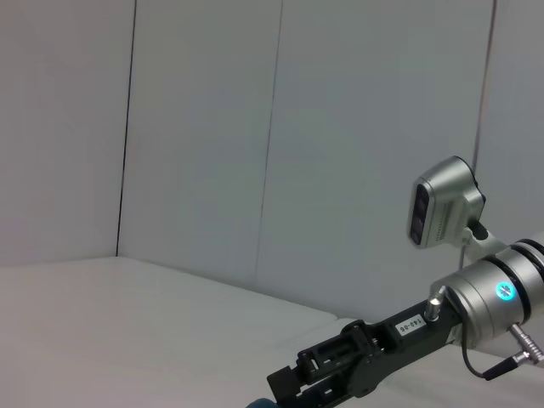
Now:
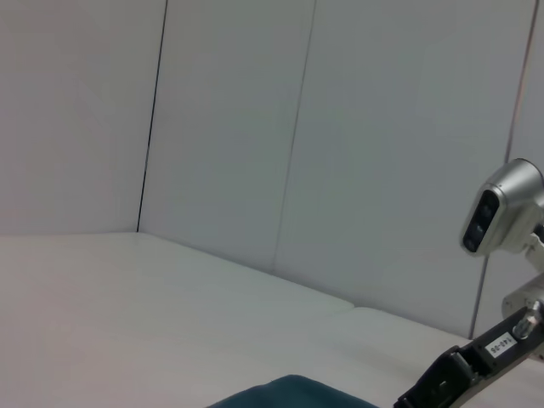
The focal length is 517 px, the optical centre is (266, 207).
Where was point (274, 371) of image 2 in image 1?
[258, 391]
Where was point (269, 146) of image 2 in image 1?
[243, 164]
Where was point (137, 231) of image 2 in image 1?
[116, 255]
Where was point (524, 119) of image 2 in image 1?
[486, 126]
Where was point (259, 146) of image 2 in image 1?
[233, 165]
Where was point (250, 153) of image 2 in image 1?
[224, 172]
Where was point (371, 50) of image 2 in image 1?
[336, 66]
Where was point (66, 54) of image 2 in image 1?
[34, 85]
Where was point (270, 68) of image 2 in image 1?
[239, 87]
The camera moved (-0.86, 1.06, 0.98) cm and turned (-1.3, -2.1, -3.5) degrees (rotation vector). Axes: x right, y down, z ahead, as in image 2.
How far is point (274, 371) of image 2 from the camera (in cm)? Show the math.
Same point in image 1: (258, 391)
Lens distortion: small
Without the rotation = (258, 391) rotated by (1.3, 2.1, 3.5) degrees = (266, 378)
Shift in x = 266 − 274 = -8 px, too small to triangulate
Depth by eye ≈ 57.2 cm
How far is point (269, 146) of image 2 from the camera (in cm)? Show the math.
Same point in image 1: (243, 164)
Lens distortion: small
Without the rotation = (243, 164) rotated by (1.3, 2.1, 3.5) degrees = (265, 151)
Shift in y = 151 − 146 = 5 px, too small to triangulate
Depth by eye ≈ 104.6 cm
